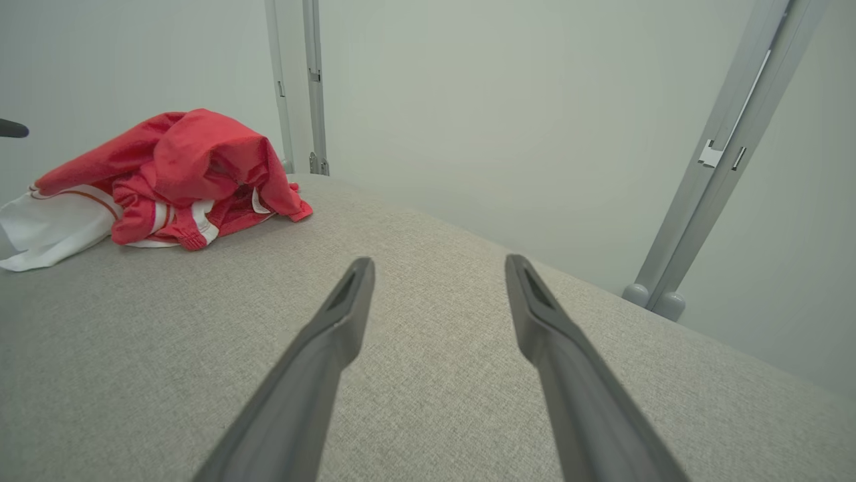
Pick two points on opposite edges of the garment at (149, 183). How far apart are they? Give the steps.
Physical span ≈ 12.5 cm
Opposite edges: (142, 122), (157, 248)
Apparent span = √((157 − 142)² + (248 − 122)²) = 127 px
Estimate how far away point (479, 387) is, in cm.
21.2
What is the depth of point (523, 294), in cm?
8.9
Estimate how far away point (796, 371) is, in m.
0.462
